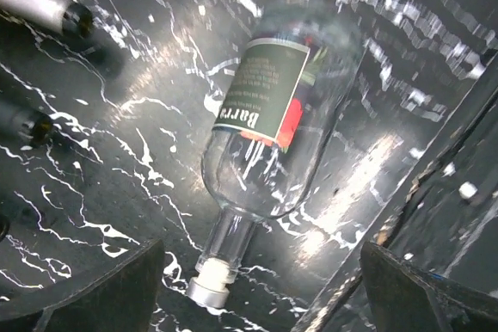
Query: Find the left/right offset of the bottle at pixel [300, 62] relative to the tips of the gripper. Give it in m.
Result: Roughly 0.025 m to the right for the bottle at pixel [300, 62].
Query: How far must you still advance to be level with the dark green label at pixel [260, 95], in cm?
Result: About 13.0 cm, forward only.
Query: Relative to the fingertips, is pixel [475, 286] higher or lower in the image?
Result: In the image, pixel [475, 286] appears lower than the fingertips.
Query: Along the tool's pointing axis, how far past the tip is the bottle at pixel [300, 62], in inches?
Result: I'd say 5.7 in.
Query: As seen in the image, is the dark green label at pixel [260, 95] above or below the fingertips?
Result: The dark green label at pixel [260, 95] appears above the fingertips in the image.
